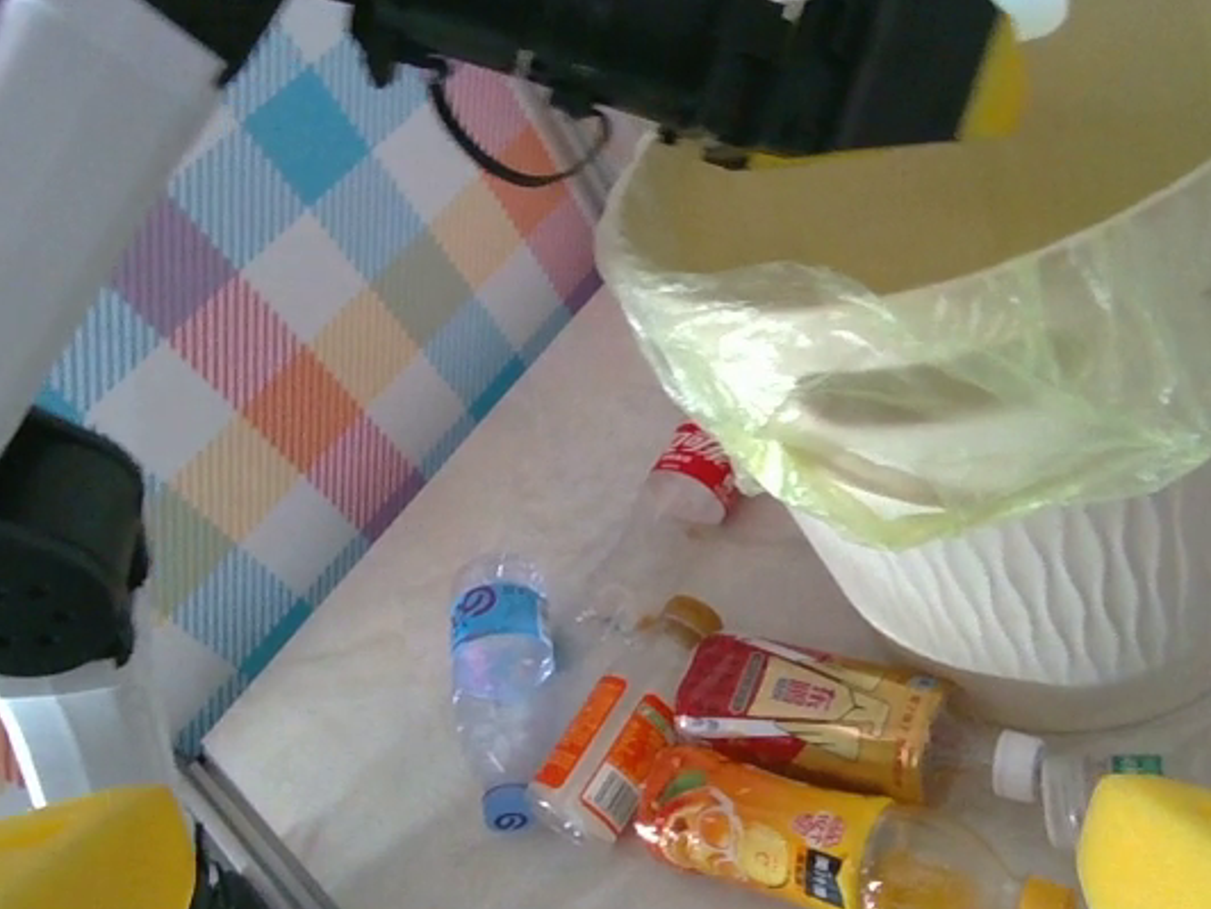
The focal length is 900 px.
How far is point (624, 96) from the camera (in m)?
0.296
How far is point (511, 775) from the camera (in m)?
0.552
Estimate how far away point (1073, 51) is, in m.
0.408
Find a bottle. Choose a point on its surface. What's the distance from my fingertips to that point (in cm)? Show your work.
Where the fingertips would meet: pixel (632, 828), depth ≈ 9.3 cm
Bottle: pixel (586, 789), depth ≈ 48.7 cm
Ahead = object depth - fingertip depth = 48.7 - 9.3 = 39.4 cm
Right of the fingertips ≈ -1.9 cm
Down from the fingertips ≈ 12.8 cm
Straight-line distance = √(ahead² + right² + down²) = √(39.4² + (-1.9)² + 12.8²) = 41.5 cm
